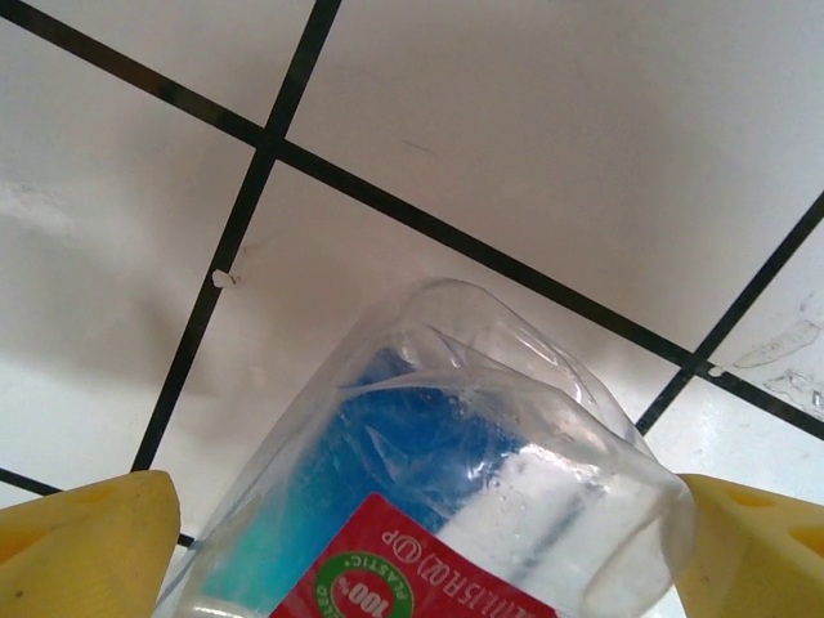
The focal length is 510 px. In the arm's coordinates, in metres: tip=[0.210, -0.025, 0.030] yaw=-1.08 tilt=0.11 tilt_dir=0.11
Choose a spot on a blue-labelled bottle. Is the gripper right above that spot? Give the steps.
Blue-labelled bottle: at (437, 451)
Going straight down, the gripper lands at: (417, 497)
Gap right in the picture ≈ 0.003 m
Gap up in the picture ≈ 0.016 m
Picture right, in the arm's axes = (cos(yaw), sin(yaw)) = (cos(-1.08), sin(-1.08)) = (0.471, -0.882)
Picture up, in the arm's axes = (-sin(yaw), cos(yaw)) = (0.882, 0.471)
Move = gap right × picture right + gap up × picture up = 0.003 × (0.471, -0.882) + 0.016 × (0.882, 0.471) = (0.016, 0.005) m
New position = tip + move = (0.210, -0.025) + (0.016, 0.005) = (0.226, -0.020) m
Distance to move = √(0.016² + 0.005²) = 0.017 m
Lined up (within 0.02 m)? 0.017 < 0.02, so yes
